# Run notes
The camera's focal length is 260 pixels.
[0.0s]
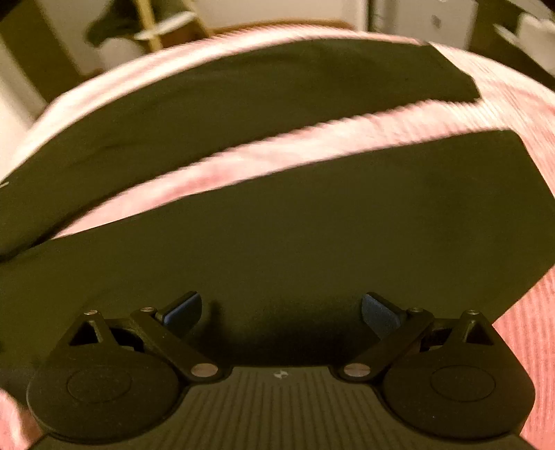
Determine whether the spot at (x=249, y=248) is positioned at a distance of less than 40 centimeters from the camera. Yes
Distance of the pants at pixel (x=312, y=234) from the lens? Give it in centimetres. 18.6
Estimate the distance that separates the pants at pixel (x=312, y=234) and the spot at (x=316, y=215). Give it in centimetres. 1.6
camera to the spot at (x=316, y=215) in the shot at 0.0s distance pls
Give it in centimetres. 19.1
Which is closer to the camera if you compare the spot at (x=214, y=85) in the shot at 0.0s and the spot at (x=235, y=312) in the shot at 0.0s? spot at (x=235, y=312) in the shot at 0.0s
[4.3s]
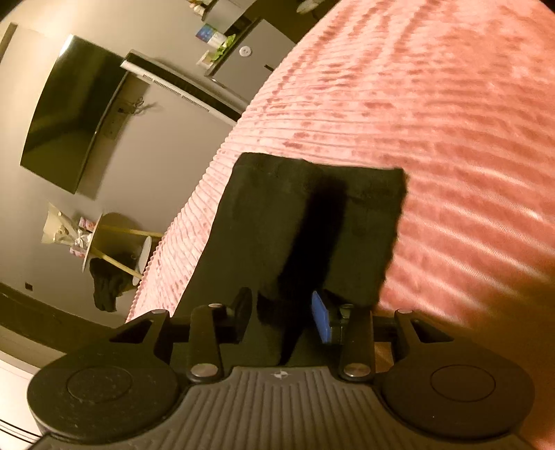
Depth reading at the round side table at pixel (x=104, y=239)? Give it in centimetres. 165.0
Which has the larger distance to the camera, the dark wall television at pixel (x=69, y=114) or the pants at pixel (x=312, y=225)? dark wall television
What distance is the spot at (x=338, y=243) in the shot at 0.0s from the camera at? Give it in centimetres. 18.0
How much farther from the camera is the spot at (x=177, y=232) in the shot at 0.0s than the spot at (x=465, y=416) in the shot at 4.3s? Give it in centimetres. 16.9
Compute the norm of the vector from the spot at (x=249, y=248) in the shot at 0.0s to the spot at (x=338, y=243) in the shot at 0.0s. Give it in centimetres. 6.4
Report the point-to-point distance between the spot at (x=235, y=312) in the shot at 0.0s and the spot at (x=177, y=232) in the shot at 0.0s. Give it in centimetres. 8.3
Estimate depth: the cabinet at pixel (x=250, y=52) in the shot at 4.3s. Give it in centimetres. 102.5
